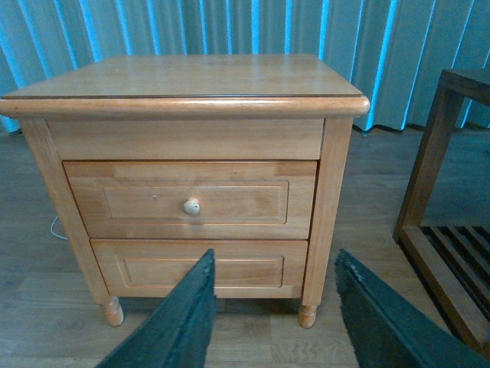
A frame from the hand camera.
The pale knob at (191, 206) is on the left or the right of the end effector?
For the pale knob at (191, 206), it's left.

What forward advance puts the fingertips level with the pale knob at (191, 206)? A rough figure will do.
Something like 0.30 meters.

